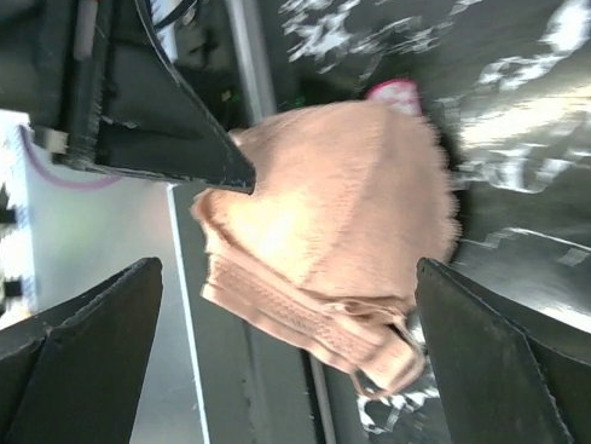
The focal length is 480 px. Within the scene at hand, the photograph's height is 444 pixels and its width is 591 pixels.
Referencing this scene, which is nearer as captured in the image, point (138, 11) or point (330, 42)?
point (138, 11)

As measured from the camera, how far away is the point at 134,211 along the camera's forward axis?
0.490m

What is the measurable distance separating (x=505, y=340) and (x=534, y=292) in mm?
188

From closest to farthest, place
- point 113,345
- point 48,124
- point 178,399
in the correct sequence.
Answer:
point 113,345, point 48,124, point 178,399

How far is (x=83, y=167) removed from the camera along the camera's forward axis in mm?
212

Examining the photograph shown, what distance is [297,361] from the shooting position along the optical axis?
1.166 feet

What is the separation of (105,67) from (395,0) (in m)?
0.191

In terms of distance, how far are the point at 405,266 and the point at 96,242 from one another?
408 mm

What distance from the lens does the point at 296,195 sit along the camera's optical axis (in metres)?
0.238

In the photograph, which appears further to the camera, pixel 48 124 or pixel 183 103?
pixel 183 103

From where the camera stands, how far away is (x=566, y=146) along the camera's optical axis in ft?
0.790

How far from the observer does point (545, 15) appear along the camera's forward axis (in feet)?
0.803

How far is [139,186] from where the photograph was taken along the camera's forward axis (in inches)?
19.07

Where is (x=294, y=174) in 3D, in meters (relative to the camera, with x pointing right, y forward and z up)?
(-0.001, 0.240, 0.024)

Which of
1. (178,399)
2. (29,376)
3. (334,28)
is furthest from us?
(178,399)

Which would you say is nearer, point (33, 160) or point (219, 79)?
point (219, 79)

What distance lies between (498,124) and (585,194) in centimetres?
5.8

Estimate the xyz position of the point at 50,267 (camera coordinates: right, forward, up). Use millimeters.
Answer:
(-325, 623, -61)

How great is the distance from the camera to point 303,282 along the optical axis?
0.255 metres

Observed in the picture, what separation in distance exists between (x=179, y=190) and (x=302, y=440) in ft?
0.782

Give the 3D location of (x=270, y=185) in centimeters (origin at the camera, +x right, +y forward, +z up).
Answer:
(-1.3, 24.6, 1.9)

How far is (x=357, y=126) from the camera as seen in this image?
246mm
